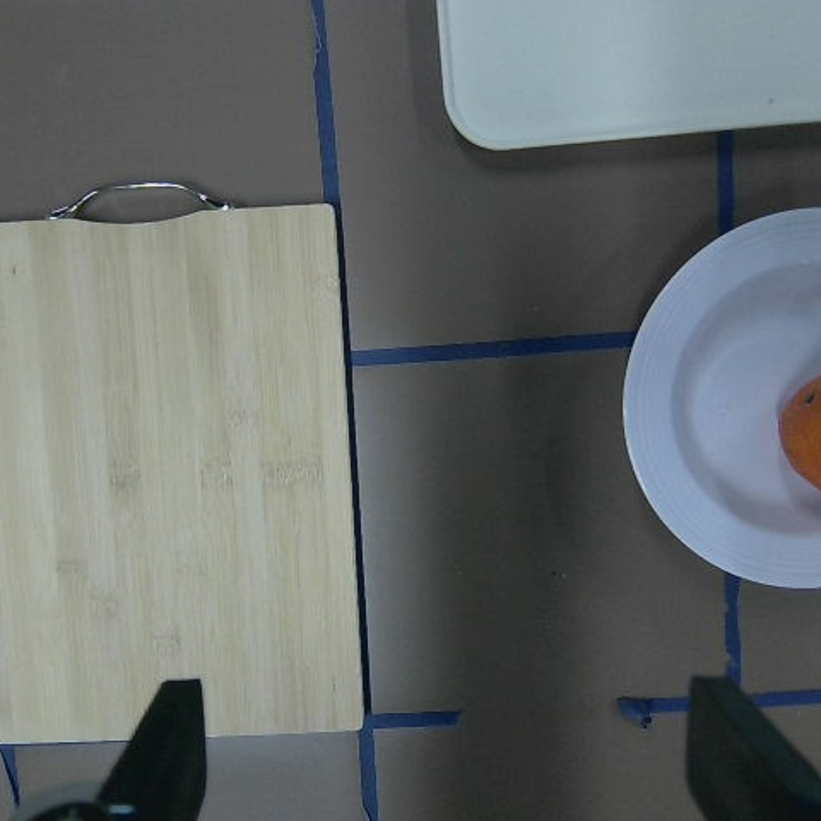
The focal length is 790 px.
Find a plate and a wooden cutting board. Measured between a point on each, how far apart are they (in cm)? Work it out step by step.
Plate: at (801, 295), depth: about 47.3 cm
Wooden cutting board: at (151, 368), depth: about 48.8 cm
Difference across the image: about 39.5 cm
Depth difference = 48.8 - 47.3 = 1.5 cm
Total distance = sqrt(difference across the image^2 + depth difference^2) = sqrt(39.5^2 + 1.5^2) = 39.5 cm
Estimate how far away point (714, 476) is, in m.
0.483
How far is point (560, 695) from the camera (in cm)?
51.5
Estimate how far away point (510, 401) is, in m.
0.498
